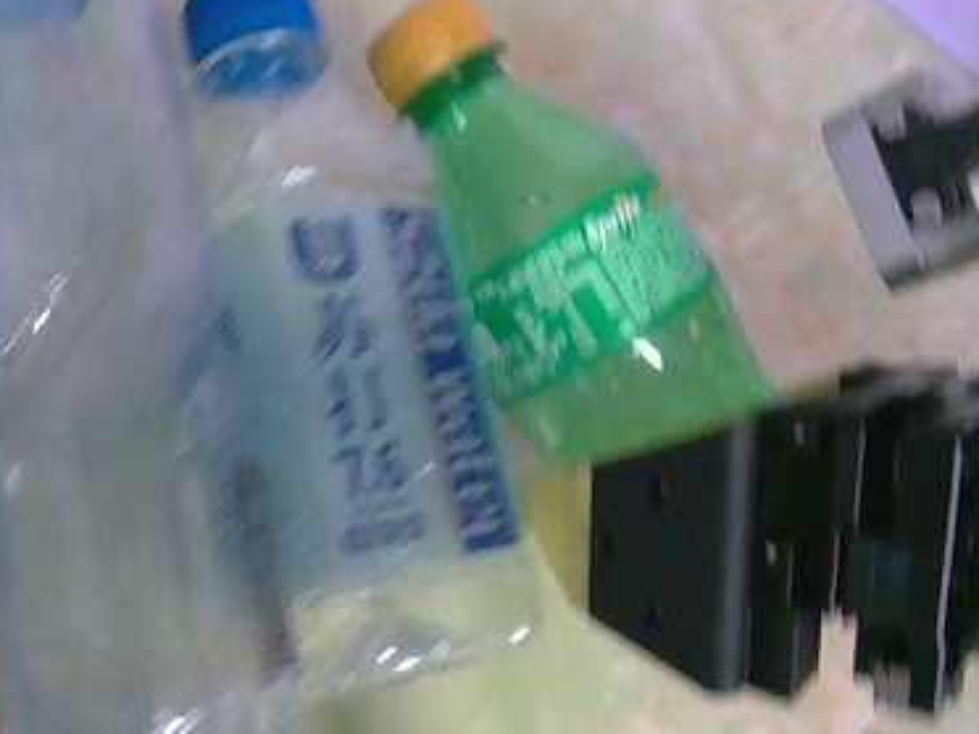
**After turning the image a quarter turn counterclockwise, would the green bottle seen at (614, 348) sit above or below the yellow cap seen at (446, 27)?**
above

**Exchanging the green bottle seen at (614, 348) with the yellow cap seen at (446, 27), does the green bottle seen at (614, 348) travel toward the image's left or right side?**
left

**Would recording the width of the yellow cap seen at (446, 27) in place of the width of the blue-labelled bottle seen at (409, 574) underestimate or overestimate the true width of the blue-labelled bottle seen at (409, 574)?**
underestimate

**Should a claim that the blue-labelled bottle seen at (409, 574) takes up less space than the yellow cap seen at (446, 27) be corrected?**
yes

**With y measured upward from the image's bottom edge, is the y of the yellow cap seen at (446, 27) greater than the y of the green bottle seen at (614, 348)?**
yes

